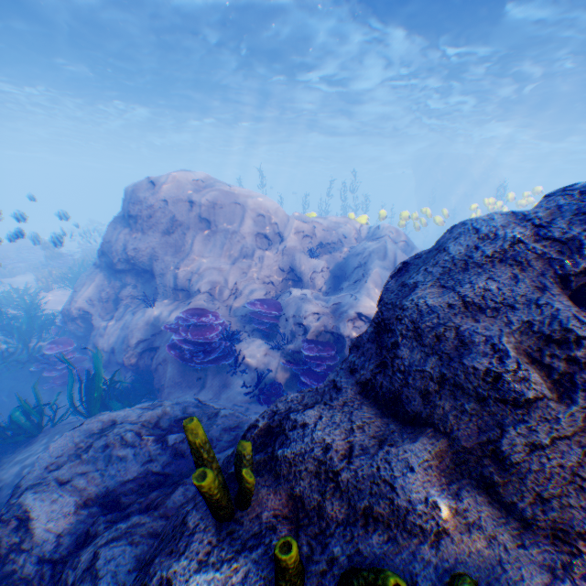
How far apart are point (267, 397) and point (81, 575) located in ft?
12.8

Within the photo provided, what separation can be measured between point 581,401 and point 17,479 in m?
6.36

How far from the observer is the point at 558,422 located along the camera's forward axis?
1667mm

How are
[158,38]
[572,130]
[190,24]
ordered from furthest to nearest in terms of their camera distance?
1. [572,130]
2. [158,38]
3. [190,24]

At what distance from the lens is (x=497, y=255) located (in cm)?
216

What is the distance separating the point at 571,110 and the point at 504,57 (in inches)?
486

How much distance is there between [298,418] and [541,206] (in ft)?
8.50

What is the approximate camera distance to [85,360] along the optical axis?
9039 millimetres

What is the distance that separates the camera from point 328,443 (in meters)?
2.03

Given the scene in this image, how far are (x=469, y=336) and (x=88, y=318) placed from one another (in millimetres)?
11115

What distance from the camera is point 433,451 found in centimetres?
183

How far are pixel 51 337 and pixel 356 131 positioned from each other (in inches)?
1223

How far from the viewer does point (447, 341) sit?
200 centimetres

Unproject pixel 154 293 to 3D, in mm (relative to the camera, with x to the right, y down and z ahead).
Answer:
(-4531, 15, 9570)

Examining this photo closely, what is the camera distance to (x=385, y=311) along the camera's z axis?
244 centimetres

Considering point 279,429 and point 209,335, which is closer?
point 279,429

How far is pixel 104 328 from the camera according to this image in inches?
368

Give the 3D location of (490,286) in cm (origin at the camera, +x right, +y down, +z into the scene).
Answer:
(138, -5, 205)

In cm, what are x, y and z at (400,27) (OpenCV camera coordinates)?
(490, -1206, 1334)

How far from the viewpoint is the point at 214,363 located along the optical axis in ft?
19.7

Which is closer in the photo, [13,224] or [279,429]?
[279,429]

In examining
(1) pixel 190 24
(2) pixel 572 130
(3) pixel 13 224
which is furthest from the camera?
(3) pixel 13 224

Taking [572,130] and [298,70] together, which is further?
[572,130]
